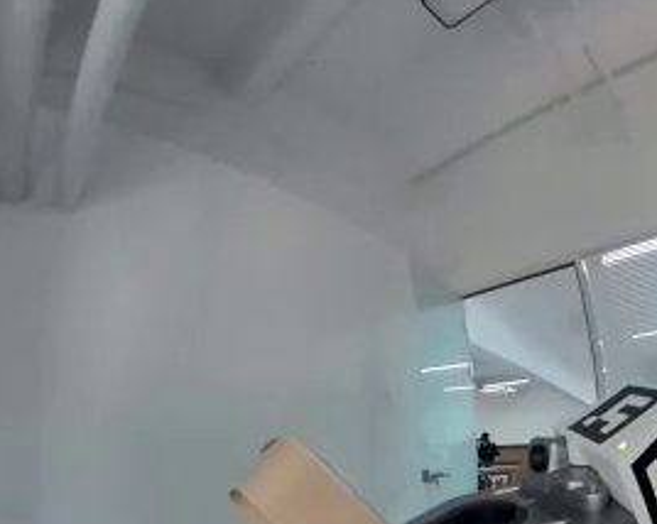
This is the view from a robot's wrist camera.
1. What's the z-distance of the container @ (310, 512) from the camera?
About 0.17 m
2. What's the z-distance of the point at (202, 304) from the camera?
About 1.43 m
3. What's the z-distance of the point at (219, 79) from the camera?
About 2.40 m
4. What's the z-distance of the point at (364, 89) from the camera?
About 2.75 m
